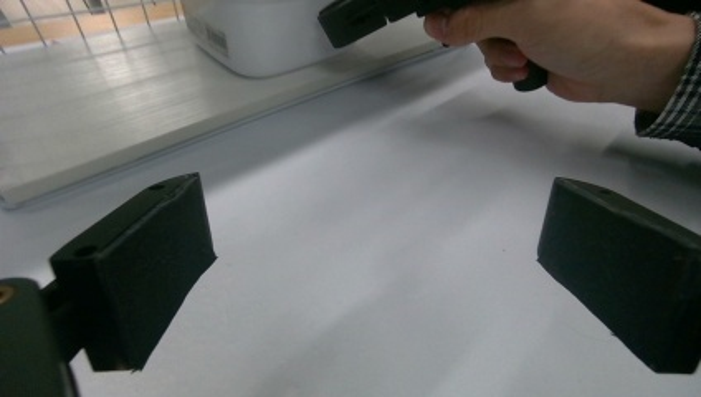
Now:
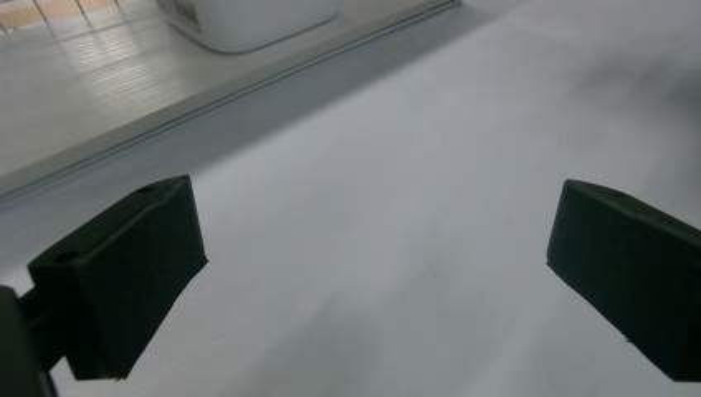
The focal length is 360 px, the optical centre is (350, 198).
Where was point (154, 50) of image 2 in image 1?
[182, 70]
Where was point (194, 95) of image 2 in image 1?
[218, 114]
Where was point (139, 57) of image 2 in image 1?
[168, 75]
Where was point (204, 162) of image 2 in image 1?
[220, 179]
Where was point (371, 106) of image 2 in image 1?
[380, 135]
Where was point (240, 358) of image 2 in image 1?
[252, 362]
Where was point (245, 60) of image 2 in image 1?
[267, 85]
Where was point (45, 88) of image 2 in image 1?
[80, 99]
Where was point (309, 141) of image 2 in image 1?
[323, 164]
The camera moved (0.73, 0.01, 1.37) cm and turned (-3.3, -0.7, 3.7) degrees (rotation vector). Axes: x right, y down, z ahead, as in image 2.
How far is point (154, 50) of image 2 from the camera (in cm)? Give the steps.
Same point in image 1: (182, 70)
Lens distortion: small
With the camera's turn undone = (182, 70) rotated by (3.3, 0.7, -3.7) degrees = (175, 58)
Shift in x = 175 - 154 = 21 px
Pixels from centre = 175 - 350 = -175 px
Depth = (focal length * move right - pixels from centre * move ahead) / shift = (360 * 0.73 - (-175) * 1.37) / 21 = (262.8 - (-239.75)) / 21 = 502.55 / 21 = 23.9 cm
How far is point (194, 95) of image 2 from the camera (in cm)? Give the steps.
Same point in image 1: (218, 114)
Lens distortion: small
With the camera's turn undone = (218, 114) rotated by (3.3, 0.7, -3.7) degrees = (215, 101)
Shift in x = 215 - 194 = 21 px
Pixels from centre = 215 - 350 = -135 px
Depth = (focal length * move right - pixels from centre * move ahead) / shift = (360 * 0.73 - (-135) * 1.37) / 21 = (262.8 - (-184.95)) / 21 = 447.75 / 21 = 21.3 cm
